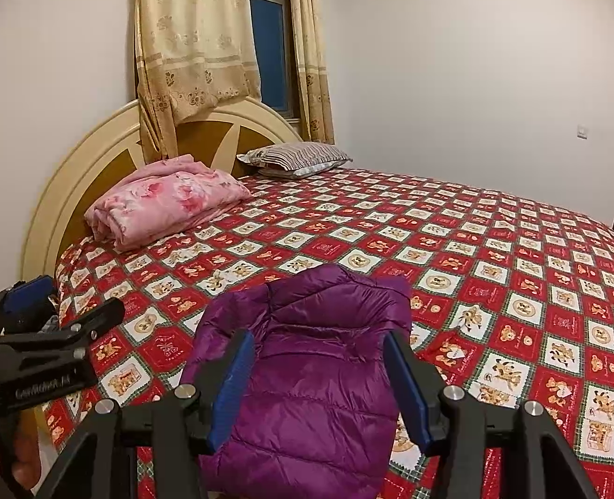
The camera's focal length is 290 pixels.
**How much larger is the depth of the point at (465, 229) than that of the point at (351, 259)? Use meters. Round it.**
0.12 m

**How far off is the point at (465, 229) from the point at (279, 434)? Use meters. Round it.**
0.81 m

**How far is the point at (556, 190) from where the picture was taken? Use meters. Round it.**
1.53 m

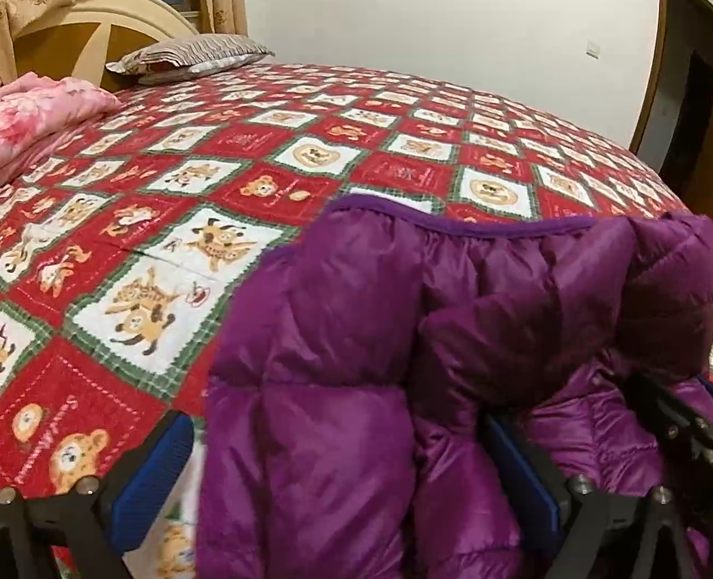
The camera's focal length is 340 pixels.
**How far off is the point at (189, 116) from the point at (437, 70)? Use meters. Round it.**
1.72 m

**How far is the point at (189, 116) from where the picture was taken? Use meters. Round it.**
0.47 m

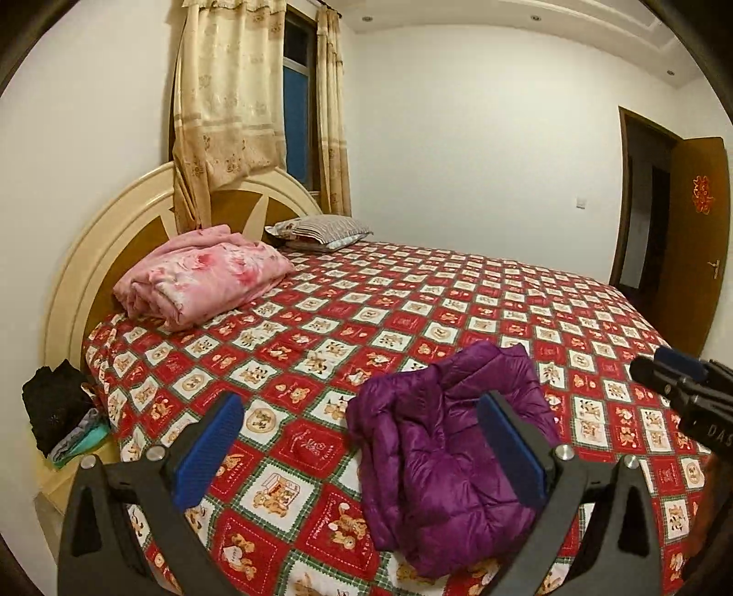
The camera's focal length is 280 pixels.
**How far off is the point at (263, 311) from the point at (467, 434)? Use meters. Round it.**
0.67 m

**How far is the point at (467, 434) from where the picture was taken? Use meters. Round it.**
0.30 m

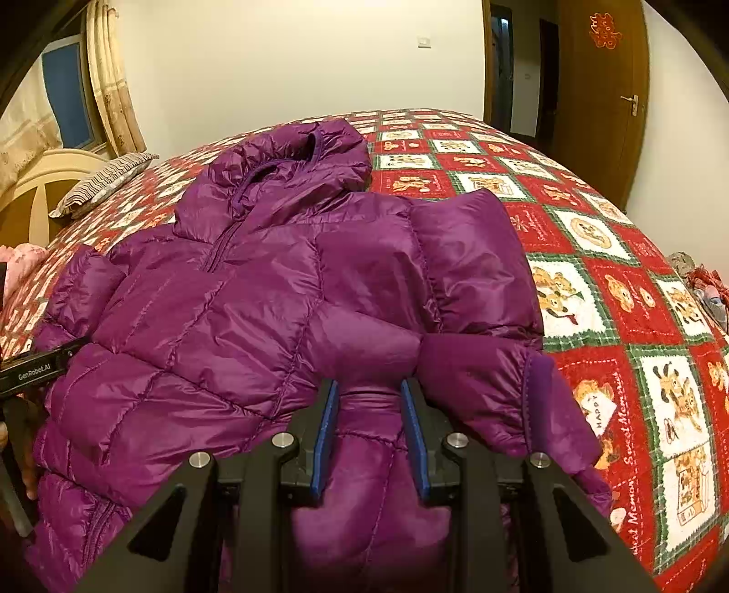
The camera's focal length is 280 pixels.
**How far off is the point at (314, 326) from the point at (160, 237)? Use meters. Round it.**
0.24 m

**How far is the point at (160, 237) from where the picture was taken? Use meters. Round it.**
0.23 m

